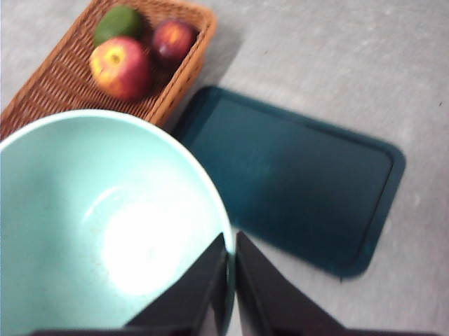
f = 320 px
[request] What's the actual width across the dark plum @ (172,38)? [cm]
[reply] 4.9 cm or so.
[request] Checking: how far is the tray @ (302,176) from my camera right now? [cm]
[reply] Close to 36.3 cm.
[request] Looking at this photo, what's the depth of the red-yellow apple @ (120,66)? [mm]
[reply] 376 mm.
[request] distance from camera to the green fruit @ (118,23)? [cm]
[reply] About 41.2 cm from the camera.
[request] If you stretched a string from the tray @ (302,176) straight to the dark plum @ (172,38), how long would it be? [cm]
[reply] Best guess: 22.7 cm.
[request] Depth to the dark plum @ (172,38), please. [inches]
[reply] About 15.2 in.
